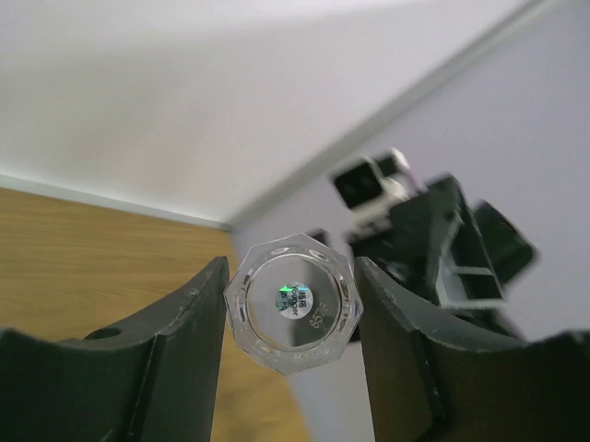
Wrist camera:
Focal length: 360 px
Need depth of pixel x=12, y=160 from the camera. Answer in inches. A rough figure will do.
21 inches.
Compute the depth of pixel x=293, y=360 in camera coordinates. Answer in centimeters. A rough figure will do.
13 centimeters.
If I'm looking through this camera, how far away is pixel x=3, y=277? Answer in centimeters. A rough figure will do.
45 centimeters.
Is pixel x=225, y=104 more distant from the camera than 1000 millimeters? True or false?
False.
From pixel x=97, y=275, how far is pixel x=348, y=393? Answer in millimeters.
581 millimeters.
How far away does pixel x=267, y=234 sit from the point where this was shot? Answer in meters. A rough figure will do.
0.97 meters.
